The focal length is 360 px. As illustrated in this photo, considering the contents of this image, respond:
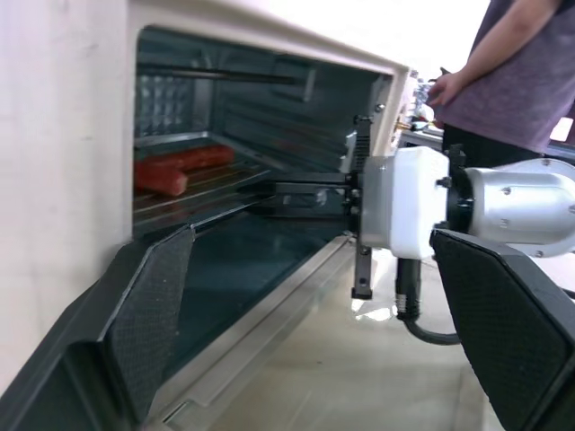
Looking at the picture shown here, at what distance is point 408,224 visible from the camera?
151 mm

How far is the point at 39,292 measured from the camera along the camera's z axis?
0.10m

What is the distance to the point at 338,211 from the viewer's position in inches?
8.60

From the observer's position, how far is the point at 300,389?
226 mm

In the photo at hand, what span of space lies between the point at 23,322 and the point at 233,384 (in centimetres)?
11.0

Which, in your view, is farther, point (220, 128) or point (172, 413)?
point (220, 128)

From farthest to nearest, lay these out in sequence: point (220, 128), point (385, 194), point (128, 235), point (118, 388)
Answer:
point (220, 128), point (385, 194), point (128, 235), point (118, 388)

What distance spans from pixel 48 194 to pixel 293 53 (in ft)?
0.37

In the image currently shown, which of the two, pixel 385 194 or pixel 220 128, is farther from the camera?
pixel 220 128

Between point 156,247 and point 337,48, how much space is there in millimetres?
138

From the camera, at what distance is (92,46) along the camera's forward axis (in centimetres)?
8.3

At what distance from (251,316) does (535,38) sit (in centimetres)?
107.8

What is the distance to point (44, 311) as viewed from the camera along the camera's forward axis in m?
0.10

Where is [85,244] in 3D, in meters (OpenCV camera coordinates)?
(-0.056, 0.008, 0.098)

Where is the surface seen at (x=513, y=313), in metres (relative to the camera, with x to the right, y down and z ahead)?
(0.044, 0.019, 0.067)

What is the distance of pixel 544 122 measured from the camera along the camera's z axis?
0.93 metres

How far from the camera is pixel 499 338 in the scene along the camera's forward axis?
0.231 ft

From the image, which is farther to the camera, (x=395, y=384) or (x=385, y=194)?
(x=395, y=384)

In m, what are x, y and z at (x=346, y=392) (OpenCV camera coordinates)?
(0.039, 0.118, 0.235)

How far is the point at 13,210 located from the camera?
92 millimetres

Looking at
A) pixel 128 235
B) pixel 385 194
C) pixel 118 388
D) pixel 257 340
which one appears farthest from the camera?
pixel 257 340

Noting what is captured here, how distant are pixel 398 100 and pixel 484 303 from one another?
25.1 centimetres

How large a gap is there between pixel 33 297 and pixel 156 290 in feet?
0.18
